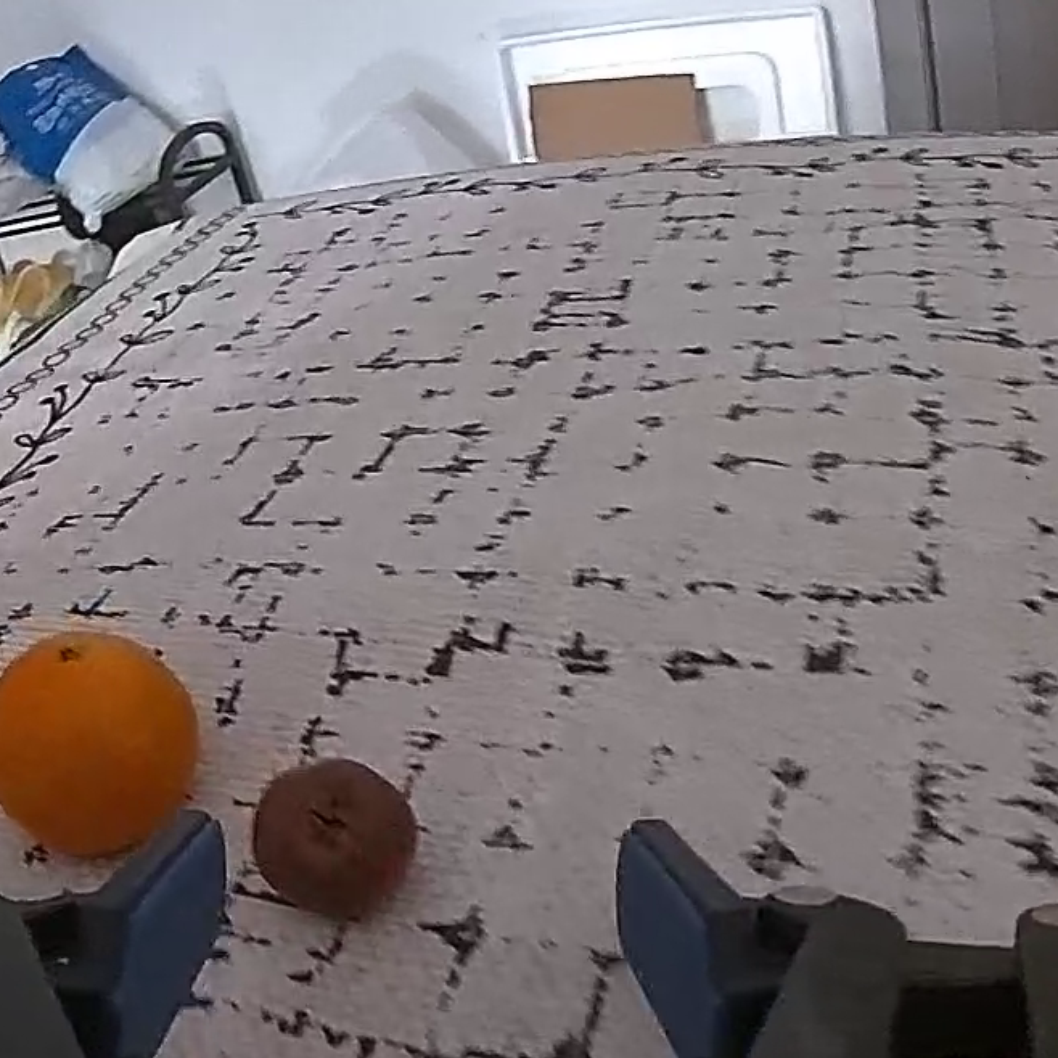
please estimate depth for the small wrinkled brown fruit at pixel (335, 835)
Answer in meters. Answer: 0.18 meters.
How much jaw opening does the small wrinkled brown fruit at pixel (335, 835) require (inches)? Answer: 1 inch.
